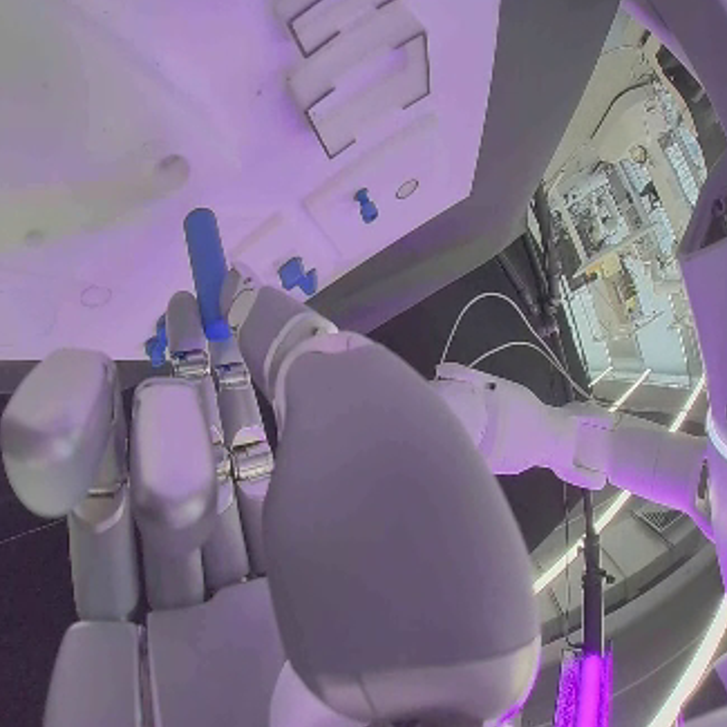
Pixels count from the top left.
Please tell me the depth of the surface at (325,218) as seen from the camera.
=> Around 24.7 cm.
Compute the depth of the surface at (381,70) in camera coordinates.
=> Around 12.9 cm.
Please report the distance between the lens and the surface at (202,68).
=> Around 9.6 cm.
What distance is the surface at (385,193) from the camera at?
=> Around 25.6 cm.
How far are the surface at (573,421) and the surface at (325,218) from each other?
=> Around 47.1 cm.
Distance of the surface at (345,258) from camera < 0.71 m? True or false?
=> True.
